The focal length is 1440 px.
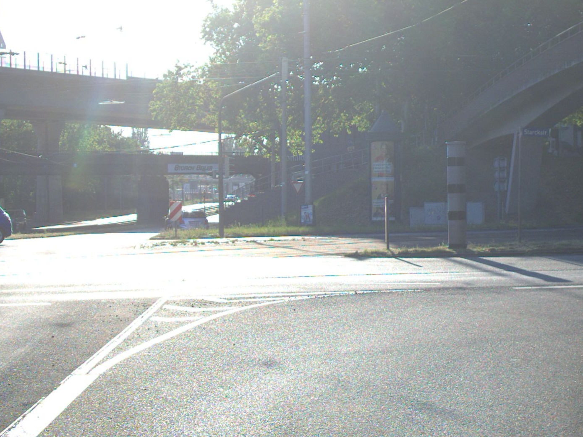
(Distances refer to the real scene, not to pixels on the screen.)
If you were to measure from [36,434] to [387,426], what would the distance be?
2.25 meters

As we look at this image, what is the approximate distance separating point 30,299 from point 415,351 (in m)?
8.08

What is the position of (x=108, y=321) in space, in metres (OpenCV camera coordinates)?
(-2.15, 1.20, 16.93)

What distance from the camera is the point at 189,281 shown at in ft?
79.2

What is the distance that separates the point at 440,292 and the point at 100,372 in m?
9.65

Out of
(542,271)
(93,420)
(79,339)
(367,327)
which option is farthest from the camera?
(542,271)

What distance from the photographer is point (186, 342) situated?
14430 millimetres

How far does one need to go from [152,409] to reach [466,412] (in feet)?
7.19

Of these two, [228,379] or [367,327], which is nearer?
[228,379]

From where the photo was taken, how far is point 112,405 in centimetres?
1026

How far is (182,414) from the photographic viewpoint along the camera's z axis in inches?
388

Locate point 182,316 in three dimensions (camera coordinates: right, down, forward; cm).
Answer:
(-132, 118, 1737)

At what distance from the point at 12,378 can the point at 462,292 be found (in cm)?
1055

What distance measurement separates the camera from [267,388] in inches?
440

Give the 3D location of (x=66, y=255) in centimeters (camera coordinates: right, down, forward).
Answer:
(-509, 84, 3265)

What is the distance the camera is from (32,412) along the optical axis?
9.99 meters

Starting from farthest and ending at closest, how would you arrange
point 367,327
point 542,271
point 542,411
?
point 542,271, point 367,327, point 542,411

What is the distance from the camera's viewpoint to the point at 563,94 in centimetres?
6380

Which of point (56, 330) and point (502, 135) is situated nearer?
point (56, 330)

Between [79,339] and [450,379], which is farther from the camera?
[79,339]

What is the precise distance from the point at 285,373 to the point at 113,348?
250 centimetres

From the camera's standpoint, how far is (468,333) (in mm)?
15492

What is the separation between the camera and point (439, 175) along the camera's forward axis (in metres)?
75.0
